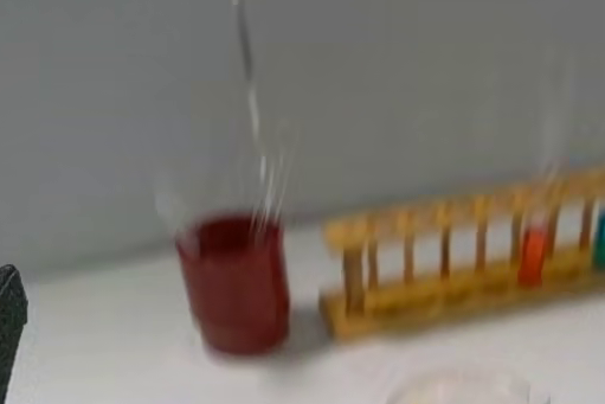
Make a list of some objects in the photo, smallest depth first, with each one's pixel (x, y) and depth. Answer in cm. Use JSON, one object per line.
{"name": "dark red cup", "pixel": [232, 265], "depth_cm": 53.1}
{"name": "test tube", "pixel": [535, 242], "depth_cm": 57.1}

